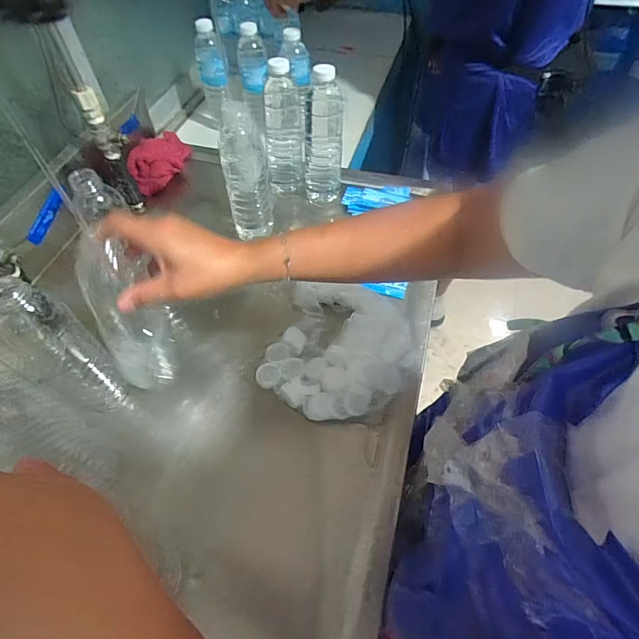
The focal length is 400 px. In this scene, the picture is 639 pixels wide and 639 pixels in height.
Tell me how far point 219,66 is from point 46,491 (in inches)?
33.26

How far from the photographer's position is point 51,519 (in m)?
0.191

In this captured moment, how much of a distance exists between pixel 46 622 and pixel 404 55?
147.7 cm

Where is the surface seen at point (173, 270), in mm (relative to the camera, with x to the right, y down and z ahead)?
(-130, -44, 360)

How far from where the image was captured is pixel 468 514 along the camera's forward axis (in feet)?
0.745

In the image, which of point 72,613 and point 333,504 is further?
point 333,504

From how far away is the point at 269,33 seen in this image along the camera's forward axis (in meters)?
0.931

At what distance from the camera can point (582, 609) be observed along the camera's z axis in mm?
156

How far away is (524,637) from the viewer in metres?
0.183

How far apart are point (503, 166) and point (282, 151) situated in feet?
1.933

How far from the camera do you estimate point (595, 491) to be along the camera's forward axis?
0.624 feet

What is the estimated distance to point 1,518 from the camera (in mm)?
184

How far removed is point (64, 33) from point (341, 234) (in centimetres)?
62.9

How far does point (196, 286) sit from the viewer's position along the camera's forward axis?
36.6cm

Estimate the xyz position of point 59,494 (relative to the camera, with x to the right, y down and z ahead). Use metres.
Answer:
(-0.132, 0.089, 0.206)

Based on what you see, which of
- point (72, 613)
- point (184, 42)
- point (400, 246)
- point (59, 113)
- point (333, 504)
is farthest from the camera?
point (184, 42)

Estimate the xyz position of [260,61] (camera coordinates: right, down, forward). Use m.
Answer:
(-0.118, -0.517, 0.812)

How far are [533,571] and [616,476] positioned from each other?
56mm

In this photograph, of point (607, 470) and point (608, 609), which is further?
point (607, 470)

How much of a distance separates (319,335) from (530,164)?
76.9 centimetres

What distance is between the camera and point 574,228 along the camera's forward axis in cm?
27.6

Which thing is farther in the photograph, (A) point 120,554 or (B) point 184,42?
(B) point 184,42

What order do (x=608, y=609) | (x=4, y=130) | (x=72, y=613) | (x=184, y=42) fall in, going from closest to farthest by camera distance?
(x=608, y=609) < (x=72, y=613) < (x=4, y=130) < (x=184, y=42)
